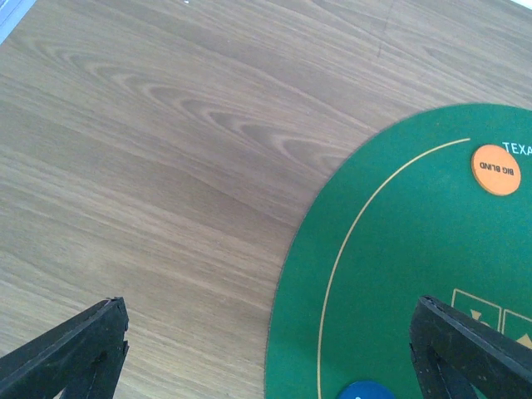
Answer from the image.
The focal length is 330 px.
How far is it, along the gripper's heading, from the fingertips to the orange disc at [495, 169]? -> 208 mm.
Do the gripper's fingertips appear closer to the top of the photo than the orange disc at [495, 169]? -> No.
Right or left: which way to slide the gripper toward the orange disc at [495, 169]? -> Right.
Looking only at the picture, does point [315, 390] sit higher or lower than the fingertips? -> Lower.
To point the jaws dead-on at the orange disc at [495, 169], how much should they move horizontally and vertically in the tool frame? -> 210 mm to the right and 28 mm down.
